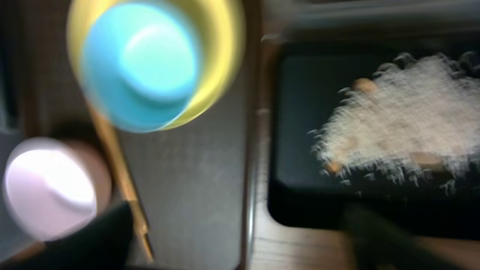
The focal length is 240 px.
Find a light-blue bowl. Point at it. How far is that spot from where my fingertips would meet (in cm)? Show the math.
Where the fingertips would meet: pixel (237, 223), depth ~ 9.5 cm
Light-blue bowl: pixel (140, 62), depth ~ 27.8 cm
Forward = object depth - fingertip depth = 27.8 - 9.5 = 18.3 cm
Right of the fingertips ~ -11.1 cm
Down from the fingertips ~ -11.7 cm
Distance = sqrt(forward**2 + right**2 + down**2) = sqrt(18.3**2 + (-11.1)**2 + (-11.7)**2) = 24.4 cm
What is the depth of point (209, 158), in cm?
29.5
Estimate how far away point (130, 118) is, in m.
0.26
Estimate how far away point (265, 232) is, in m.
0.31
